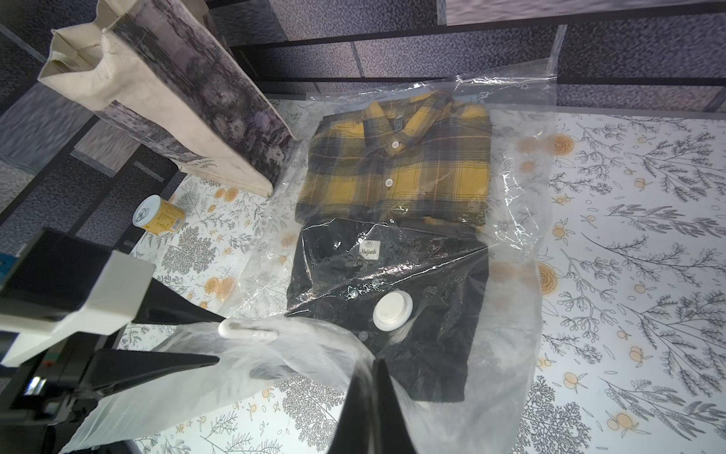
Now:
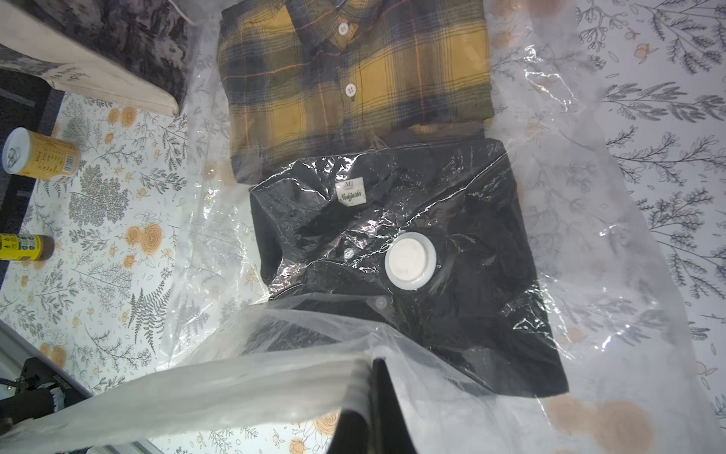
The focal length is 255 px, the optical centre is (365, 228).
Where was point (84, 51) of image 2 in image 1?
[229, 152]
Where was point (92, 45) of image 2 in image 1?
[235, 149]
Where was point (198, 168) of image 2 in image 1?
[279, 236]
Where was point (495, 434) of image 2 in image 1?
out of view
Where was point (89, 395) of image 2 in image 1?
[129, 435]
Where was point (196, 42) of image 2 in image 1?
[294, 150]
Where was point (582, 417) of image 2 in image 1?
out of view
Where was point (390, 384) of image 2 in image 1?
on the gripper
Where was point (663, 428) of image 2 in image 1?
out of view
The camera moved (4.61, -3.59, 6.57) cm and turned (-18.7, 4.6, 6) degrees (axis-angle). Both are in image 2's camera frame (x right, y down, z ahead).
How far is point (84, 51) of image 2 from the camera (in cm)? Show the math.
In image 1: (229, 152)
Lens distortion: small, but non-square pixels can throw off triangulation
Estimated depth: about 31.4 cm
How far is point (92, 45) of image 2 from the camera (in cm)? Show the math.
In image 1: (235, 149)
Lens distortion: small, but non-square pixels can throw off triangulation
Estimated depth: about 31.5 cm
